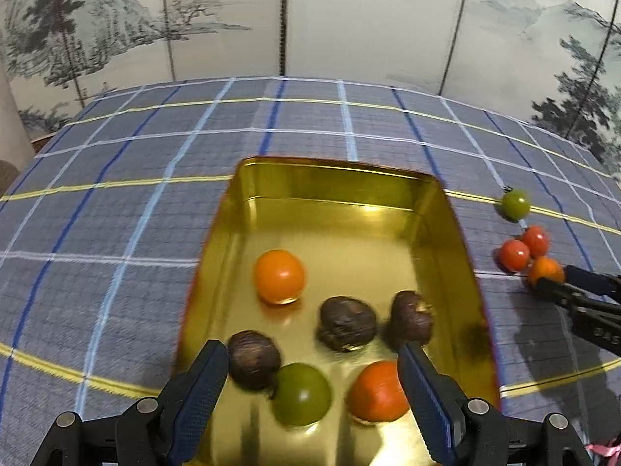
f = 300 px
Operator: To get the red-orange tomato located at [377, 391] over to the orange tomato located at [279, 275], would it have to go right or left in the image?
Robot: Left
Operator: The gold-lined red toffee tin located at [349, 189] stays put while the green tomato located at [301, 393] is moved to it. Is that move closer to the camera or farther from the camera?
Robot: Farther
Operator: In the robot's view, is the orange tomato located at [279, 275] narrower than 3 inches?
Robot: Yep
